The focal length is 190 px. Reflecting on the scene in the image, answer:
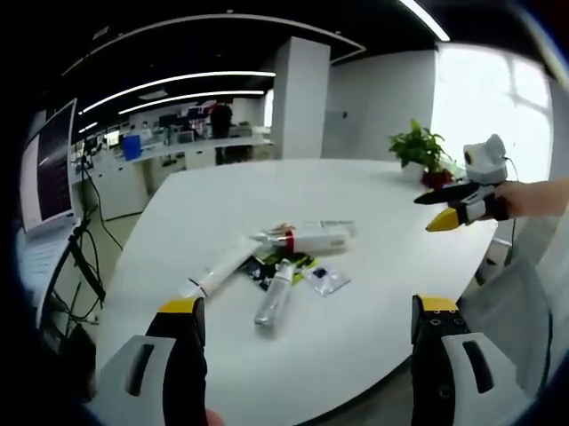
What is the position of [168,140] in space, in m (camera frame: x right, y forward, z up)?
(-3.685, 3.885, 2.152)

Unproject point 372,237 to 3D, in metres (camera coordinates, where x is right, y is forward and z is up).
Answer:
(0.173, 0.437, -0.046)

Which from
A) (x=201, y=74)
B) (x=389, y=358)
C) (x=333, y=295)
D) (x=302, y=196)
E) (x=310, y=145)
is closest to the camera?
(x=389, y=358)

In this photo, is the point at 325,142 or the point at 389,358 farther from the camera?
the point at 325,142

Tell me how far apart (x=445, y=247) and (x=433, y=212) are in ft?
0.85

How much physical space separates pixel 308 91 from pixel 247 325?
2984mm

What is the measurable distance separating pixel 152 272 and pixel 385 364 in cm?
41.6

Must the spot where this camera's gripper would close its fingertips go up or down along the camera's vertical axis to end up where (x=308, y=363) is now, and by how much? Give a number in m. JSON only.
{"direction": "down", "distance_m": 0.124}

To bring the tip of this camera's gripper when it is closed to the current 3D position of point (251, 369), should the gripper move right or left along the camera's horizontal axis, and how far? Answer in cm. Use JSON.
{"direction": "left", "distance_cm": 5.8}

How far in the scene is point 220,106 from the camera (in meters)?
3.24

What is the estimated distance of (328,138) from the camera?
3505mm

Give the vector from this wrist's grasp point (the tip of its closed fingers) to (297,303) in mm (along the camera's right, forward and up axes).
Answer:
(-5, 138, -77)

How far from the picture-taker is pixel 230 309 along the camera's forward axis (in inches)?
9.44

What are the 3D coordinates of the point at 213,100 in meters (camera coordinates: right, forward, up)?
(-2.783, 4.586, 3.714)

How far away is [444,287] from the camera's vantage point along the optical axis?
0.28 metres

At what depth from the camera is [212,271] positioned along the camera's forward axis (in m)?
0.27

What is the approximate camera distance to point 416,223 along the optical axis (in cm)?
51.9

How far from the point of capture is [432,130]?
178.5 cm

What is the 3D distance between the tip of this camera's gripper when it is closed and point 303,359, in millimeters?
135

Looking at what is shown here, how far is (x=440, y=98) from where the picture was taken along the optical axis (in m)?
1.51

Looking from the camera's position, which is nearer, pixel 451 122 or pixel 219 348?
pixel 219 348

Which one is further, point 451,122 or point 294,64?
point 294,64

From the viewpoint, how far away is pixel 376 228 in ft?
1.57

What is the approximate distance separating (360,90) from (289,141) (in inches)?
61.15

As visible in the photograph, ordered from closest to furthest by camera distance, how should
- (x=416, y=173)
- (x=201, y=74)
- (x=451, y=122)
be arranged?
1. (x=416, y=173)
2. (x=451, y=122)
3. (x=201, y=74)

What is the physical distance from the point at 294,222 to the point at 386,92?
2858 millimetres

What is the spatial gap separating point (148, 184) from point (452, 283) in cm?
329.2
